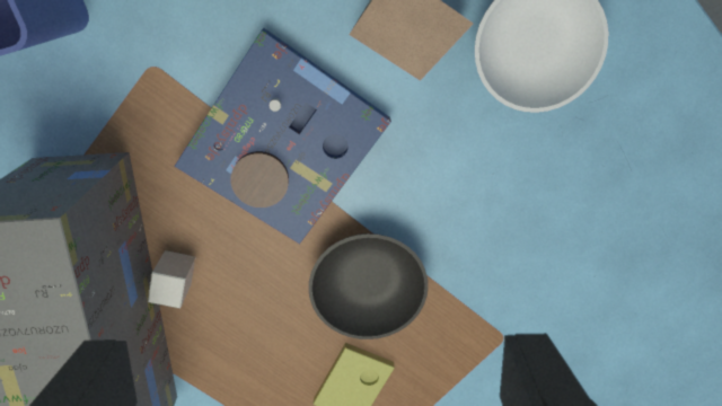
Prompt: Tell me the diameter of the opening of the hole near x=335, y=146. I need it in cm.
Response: 2 centimetres.

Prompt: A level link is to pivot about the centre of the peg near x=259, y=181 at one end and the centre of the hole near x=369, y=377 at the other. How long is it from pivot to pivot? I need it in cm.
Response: 22 centimetres.

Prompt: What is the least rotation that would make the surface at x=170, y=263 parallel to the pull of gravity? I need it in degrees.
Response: 0°.

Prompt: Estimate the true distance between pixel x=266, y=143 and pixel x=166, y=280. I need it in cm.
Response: 13 centimetres.

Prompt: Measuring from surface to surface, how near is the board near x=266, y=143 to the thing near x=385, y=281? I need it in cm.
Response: 2 centimetres.

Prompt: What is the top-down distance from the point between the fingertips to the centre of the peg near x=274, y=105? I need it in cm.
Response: 5 centimetres.

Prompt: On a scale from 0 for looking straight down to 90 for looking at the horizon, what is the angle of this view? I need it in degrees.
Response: 22°.

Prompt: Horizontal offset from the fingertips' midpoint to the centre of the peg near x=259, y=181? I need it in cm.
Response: 10 centimetres.

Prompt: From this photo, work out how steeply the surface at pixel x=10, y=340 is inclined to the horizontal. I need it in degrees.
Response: 0°.

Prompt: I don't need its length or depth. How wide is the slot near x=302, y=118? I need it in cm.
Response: 1 centimetre.

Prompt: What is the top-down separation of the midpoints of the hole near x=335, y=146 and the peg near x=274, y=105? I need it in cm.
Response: 6 centimetres.

